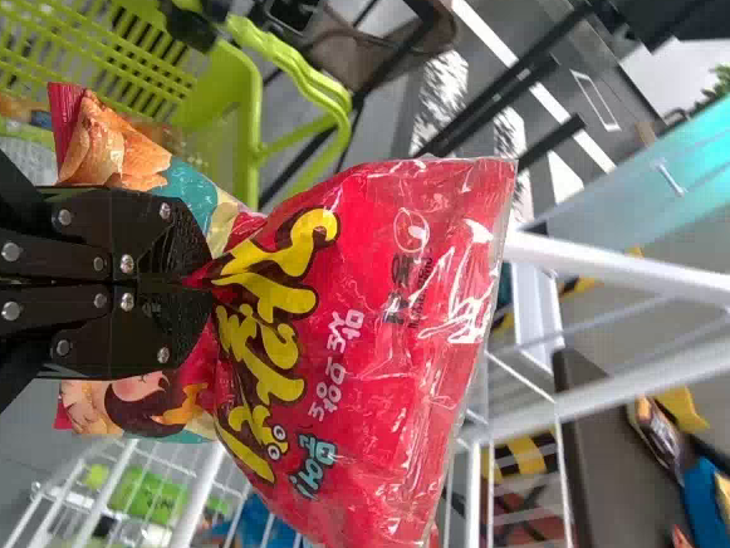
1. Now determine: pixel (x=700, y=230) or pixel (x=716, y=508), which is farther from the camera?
Pixel (x=700, y=230).
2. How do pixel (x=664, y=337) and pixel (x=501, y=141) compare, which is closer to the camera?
Pixel (x=664, y=337).
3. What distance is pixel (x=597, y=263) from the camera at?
0.31 m.
